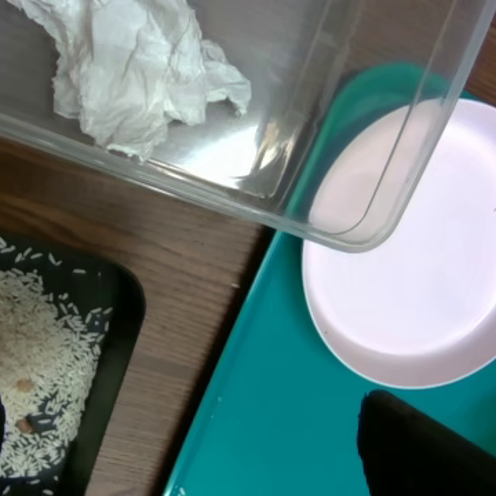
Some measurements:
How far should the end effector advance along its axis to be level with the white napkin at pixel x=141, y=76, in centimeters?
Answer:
About 15.5cm.
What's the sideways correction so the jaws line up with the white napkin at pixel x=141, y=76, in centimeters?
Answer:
Left: 1.9cm.
